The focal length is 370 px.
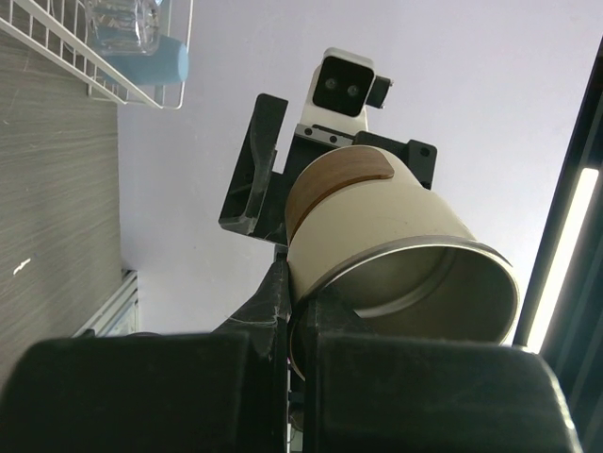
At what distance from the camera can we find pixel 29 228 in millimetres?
449

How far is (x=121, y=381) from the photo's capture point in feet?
0.103

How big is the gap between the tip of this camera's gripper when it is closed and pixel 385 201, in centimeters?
4.9

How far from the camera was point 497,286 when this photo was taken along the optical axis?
13.1cm

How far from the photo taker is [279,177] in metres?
0.267

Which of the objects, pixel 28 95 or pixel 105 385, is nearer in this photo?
pixel 105 385

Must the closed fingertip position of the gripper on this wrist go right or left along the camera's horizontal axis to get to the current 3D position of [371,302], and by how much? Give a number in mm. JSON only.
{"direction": "right", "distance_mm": 33}

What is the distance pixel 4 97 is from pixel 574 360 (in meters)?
2.605

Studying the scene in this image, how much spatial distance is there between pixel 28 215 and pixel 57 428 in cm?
52.2

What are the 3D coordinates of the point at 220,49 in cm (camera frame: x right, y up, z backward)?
(-15.6, 34.0, -69.8)

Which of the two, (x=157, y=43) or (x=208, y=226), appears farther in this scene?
(x=208, y=226)

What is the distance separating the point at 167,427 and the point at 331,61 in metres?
0.285

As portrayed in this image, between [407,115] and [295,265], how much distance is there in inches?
27.61

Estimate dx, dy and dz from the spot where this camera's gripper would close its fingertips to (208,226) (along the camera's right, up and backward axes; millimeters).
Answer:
(-200, 22, -653)

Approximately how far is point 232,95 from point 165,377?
75.5 cm

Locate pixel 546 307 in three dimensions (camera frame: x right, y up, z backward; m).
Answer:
(1.297, -0.418, -1.929)

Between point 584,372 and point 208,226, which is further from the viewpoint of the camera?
point 584,372

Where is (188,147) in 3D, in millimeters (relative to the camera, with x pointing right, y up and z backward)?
(-230, 164, -749)

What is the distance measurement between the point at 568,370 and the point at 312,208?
2543 mm

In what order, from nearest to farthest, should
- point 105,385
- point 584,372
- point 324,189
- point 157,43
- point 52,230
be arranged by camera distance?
point 105,385, point 324,189, point 157,43, point 52,230, point 584,372

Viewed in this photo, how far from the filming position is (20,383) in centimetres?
3.2

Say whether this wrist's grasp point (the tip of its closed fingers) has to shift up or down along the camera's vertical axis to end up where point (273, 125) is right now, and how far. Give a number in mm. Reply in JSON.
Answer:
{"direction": "up", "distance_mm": 86}

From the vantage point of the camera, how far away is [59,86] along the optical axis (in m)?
0.485

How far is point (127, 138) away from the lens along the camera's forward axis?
0.735 meters

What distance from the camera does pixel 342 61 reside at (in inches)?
10.83

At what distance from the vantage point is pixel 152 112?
0.723 m

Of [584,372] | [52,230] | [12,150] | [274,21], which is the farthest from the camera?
[584,372]
